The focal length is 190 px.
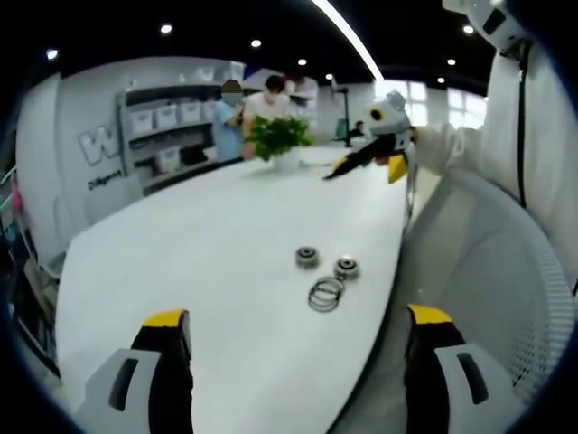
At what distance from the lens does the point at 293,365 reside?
0.551ft

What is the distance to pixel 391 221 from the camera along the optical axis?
1.439ft

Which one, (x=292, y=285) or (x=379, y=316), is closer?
(x=379, y=316)

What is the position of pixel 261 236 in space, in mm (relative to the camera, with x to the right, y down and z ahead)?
(-71, 31, 421)

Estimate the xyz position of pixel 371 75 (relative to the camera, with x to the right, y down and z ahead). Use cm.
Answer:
(211.9, -398.8, 376.5)

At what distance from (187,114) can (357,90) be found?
4547mm

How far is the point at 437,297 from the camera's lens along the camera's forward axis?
157mm

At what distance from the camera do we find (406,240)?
0.37 m

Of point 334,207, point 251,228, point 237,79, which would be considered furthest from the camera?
point 237,79

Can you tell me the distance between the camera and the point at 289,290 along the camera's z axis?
27.5cm

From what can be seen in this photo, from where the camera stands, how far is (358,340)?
0.19m

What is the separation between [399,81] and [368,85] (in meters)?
0.89

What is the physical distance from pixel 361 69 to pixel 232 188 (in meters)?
5.45

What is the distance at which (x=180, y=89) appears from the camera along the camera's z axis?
1.66 meters

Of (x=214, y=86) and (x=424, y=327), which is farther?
(x=214, y=86)

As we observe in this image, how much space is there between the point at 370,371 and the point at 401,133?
1.217 ft

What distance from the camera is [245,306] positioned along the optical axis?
24.9 centimetres
